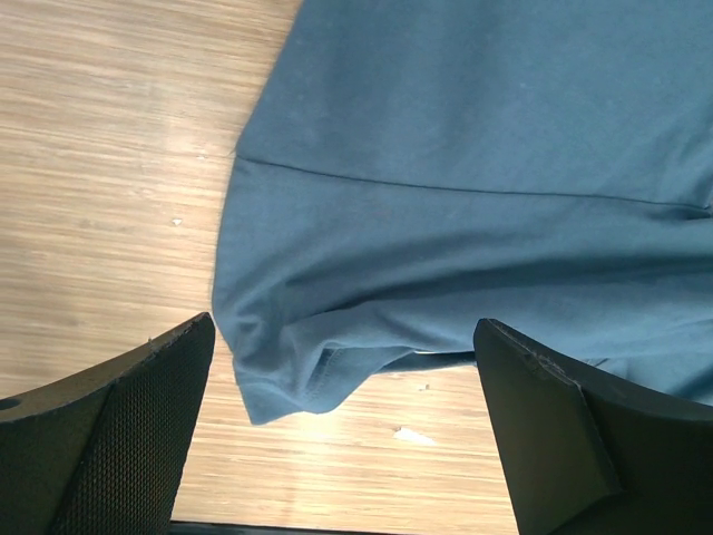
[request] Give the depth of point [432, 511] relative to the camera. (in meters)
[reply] 0.381
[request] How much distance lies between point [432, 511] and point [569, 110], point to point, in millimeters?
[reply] 340
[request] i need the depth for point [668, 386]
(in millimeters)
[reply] 295
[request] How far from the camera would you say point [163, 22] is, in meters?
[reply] 0.173
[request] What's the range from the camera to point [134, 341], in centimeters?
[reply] 26.4
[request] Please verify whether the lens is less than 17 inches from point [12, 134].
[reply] Yes
